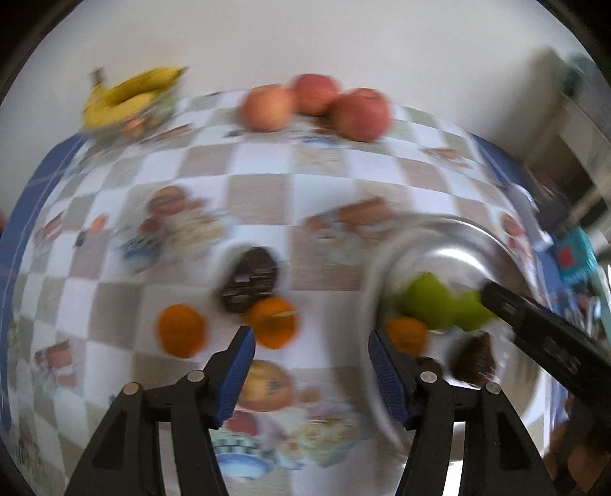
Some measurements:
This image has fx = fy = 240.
[INFO] pixel column 137, row 191 range from camera: 0.213 m
[INFO] pixel column 174, row 224 range from camera: 0.201 m
[INFO] pixel column 186, row 291 range from camera: 0.179 m
